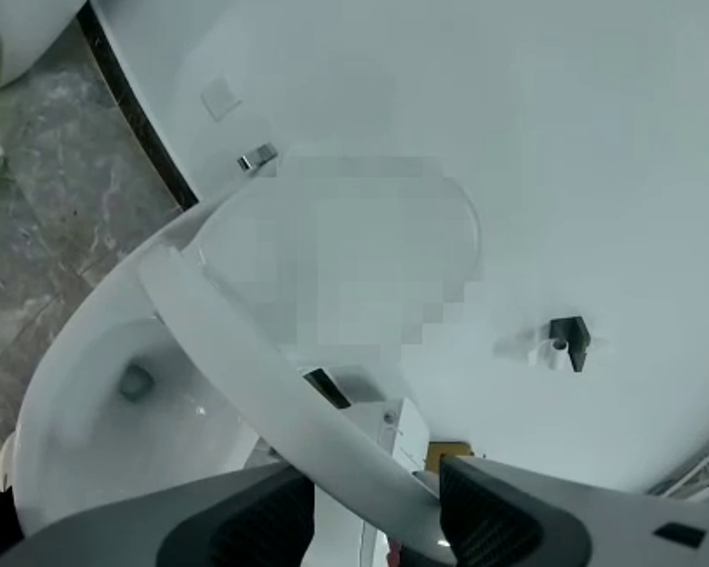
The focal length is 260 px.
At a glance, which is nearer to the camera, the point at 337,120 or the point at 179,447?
the point at 179,447

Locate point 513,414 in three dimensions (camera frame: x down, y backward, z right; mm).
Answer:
(578, -967, 722)

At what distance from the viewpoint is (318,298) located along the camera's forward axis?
1.393ft

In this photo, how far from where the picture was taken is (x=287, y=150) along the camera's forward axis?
0.625 meters

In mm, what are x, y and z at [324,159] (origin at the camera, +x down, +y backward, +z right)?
(-152, -313, -38)

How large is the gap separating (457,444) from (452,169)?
1383 mm

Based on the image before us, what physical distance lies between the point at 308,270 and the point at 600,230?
0.680 meters

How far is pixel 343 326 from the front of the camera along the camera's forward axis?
1.487 ft

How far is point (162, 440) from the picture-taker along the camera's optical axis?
392mm

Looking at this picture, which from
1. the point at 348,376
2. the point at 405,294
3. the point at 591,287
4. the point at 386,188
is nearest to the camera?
the point at 386,188

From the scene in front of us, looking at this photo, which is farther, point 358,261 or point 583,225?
point 583,225

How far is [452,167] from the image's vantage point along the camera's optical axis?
21.62 inches

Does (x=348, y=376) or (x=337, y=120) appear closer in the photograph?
(x=337, y=120)

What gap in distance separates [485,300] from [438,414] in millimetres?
713

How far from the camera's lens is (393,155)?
57.2 centimetres

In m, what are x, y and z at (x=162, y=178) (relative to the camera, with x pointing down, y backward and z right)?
(-0.360, -0.753, -0.622)

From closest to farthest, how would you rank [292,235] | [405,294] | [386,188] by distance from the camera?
[386,188], [292,235], [405,294]

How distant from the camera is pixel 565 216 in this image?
0.513 m

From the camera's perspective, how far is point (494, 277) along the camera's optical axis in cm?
66.2

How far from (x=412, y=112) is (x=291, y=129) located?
28.0 cm

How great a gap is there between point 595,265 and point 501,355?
426 mm

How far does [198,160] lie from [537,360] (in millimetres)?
1188

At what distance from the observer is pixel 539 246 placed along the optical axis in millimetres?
575
